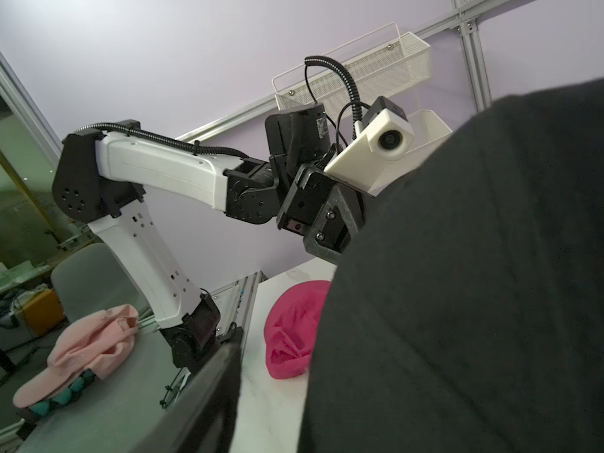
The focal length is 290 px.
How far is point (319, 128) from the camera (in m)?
0.326
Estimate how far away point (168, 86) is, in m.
0.686
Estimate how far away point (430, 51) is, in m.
0.566
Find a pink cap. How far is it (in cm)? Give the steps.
Location: (290, 329)
Edge pixels: (278, 378), (303, 282)
Size in the image = sqrt((303 - 278)^2 + (378 - 282)^2) = 99 px
Actual size ≈ 20.3 cm
Distance from the camera = focal length * actual size / size in the image = 290 * 20.3 / 99 = 59.5 cm
